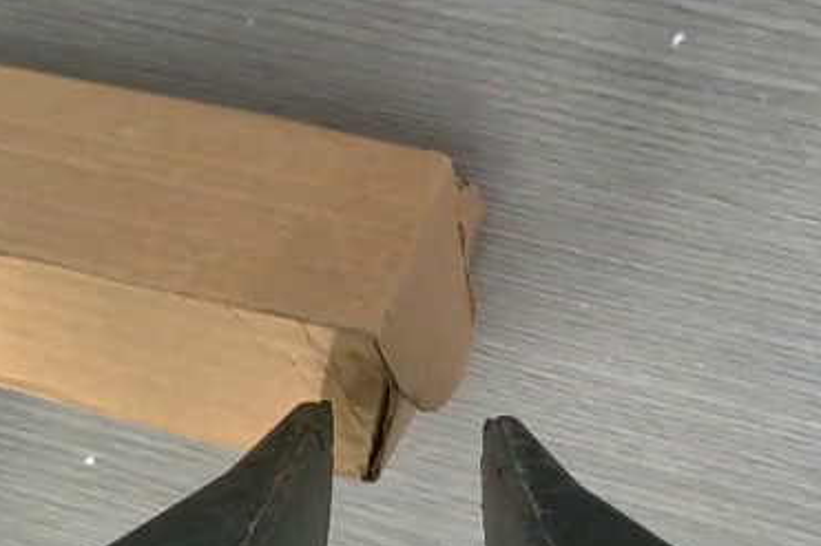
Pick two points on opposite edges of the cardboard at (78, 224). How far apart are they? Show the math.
Physical size ≈ 6.0 cm
Opposite edges: (42, 394), (108, 88)
Apparent size = √((108 - 42)² + (394 - 88)²) = 313 px
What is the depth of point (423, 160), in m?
0.143
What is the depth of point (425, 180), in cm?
14.0
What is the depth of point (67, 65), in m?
0.245
